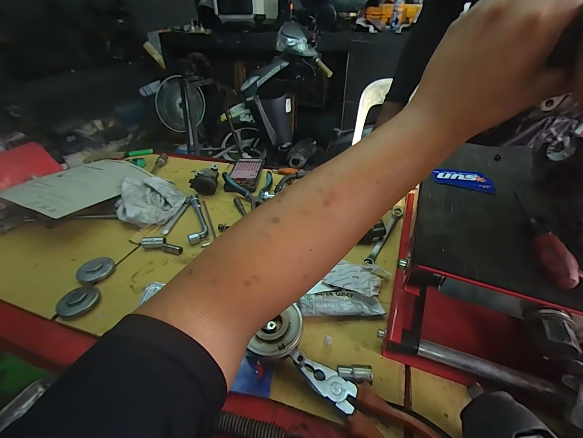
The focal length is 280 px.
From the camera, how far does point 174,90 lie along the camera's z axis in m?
2.518

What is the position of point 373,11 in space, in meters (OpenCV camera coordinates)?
(0.561, -1.408, 1.906)

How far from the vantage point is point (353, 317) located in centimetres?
39.7

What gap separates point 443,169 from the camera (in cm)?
40.5

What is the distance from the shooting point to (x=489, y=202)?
1.115 ft

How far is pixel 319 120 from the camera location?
2333 mm

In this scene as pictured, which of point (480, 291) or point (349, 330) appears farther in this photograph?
point (349, 330)

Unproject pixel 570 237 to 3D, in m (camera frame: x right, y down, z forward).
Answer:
(0.270, 0.017, 0.271)

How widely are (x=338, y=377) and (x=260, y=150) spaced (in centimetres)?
208.2

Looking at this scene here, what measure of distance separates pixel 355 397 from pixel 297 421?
0.228 feet

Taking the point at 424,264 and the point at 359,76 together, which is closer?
the point at 424,264

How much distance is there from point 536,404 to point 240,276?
34.2 cm

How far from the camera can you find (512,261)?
0.261m

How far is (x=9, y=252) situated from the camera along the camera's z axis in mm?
502

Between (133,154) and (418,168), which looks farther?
(133,154)

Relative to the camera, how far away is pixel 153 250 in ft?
1.725

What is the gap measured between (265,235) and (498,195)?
0.321 m

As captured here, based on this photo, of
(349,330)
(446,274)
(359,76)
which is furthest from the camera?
(359,76)

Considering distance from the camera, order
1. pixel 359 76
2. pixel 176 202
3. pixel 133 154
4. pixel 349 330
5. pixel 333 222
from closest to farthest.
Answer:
pixel 333 222
pixel 349 330
pixel 176 202
pixel 133 154
pixel 359 76

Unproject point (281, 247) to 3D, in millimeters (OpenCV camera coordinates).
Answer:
(-8, 21, 208)

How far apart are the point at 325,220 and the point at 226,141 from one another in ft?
7.154

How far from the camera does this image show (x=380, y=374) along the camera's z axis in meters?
0.333

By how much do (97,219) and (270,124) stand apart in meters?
1.496
